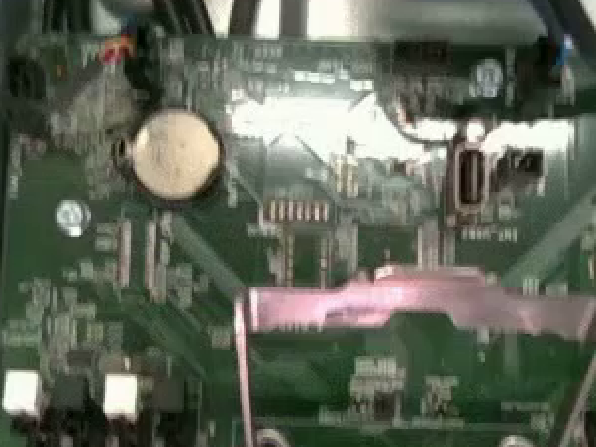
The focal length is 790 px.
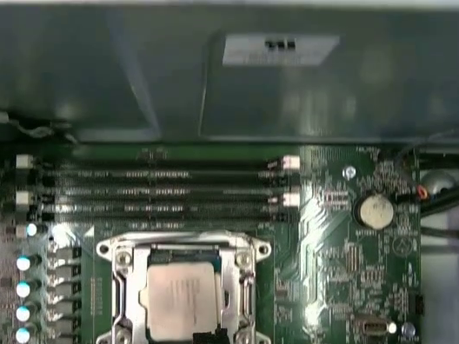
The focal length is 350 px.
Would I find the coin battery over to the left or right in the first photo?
left
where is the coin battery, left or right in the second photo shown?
right
